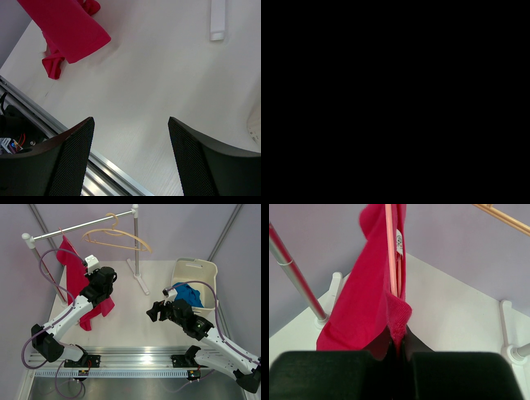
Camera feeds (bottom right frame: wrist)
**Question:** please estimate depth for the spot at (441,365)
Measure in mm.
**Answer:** Around 38 mm.

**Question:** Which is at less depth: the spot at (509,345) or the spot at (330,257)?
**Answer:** The spot at (509,345).

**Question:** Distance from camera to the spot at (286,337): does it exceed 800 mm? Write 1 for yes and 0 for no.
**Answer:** 0

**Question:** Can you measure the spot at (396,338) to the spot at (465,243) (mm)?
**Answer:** Around 480 mm.

